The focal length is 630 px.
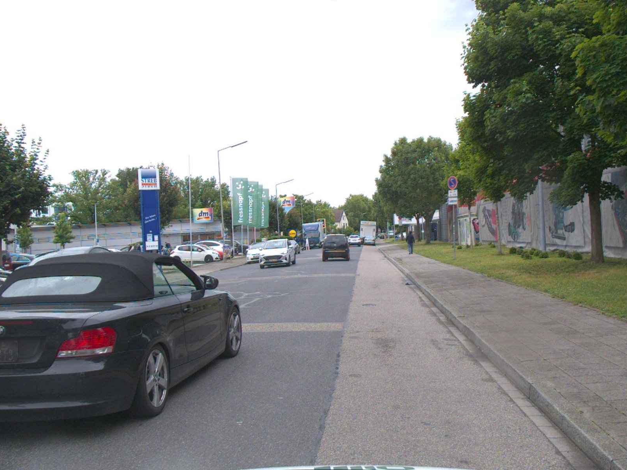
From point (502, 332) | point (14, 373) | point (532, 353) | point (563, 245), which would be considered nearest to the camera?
point (14, 373)

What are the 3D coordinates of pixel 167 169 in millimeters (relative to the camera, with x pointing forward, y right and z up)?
(40441, -9284, 3960)

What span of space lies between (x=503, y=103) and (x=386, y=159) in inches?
1816

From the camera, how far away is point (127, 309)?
16.9 feet

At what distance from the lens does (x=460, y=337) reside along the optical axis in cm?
951

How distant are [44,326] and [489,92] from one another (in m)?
17.6

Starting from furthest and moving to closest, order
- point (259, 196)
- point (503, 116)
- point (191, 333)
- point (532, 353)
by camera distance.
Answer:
point (259, 196) > point (503, 116) > point (532, 353) > point (191, 333)

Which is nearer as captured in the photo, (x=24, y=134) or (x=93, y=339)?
(x=93, y=339)

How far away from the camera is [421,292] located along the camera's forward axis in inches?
674

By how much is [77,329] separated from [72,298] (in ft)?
0.70

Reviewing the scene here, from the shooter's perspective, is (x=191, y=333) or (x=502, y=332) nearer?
(x=191, y=333)

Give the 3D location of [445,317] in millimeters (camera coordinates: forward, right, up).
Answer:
(12031, 2522, -1496)

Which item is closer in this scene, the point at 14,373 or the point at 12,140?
the point at 14,373

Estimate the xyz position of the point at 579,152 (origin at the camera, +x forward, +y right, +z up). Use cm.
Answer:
(1852, 787, 231)

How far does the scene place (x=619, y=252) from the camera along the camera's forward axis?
2222cm

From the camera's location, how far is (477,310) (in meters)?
11.5

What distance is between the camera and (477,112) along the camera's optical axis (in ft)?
62.1

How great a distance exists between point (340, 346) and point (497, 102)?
11295mm

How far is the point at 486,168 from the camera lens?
19618mm

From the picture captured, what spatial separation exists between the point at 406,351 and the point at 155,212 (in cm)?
3274

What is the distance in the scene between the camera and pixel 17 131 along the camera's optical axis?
26.7 metres

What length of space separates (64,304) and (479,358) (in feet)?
17.1

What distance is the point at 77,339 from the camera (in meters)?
4.57
